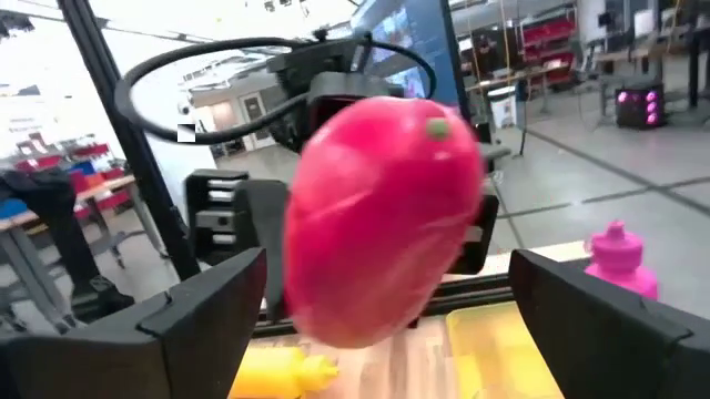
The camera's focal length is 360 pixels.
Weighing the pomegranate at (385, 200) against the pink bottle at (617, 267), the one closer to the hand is the pomegranate.
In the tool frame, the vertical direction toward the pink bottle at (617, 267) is down.
